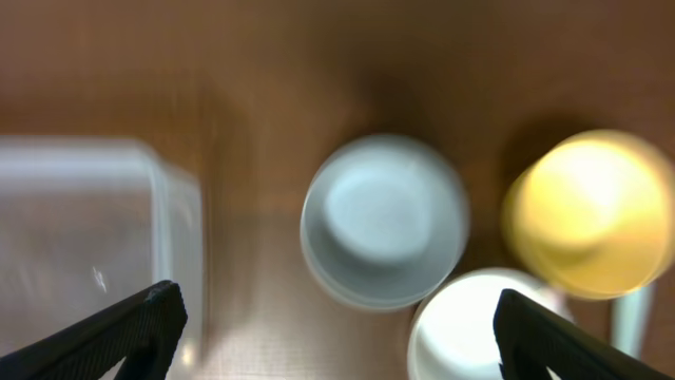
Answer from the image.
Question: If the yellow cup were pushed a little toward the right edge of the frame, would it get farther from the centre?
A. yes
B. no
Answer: A

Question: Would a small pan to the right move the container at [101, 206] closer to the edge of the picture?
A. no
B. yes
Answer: B

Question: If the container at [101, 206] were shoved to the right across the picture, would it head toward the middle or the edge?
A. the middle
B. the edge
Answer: A

